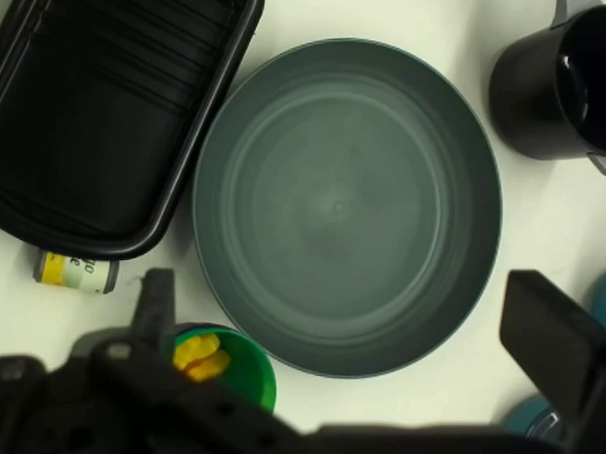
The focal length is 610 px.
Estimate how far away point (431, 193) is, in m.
0.499
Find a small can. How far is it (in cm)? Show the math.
Position in the image: (77, 272)
Opposite edges: (35, 267), (116, 279)
Size in the image = sqrt((116 - 35)^2 + (279 - 267)^2) = 82 px
Physical size: about 5.4 cm
Distance from the camera = focal length * physical size / size in the image = 610 * 5.4 / 82 = 40.2 cm
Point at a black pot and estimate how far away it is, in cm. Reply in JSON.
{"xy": [582, 85], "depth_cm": 54.4}
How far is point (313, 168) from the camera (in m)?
0.478
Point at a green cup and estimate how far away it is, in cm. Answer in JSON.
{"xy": [256, 372], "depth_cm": 38.9}
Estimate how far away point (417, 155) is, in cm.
49.8
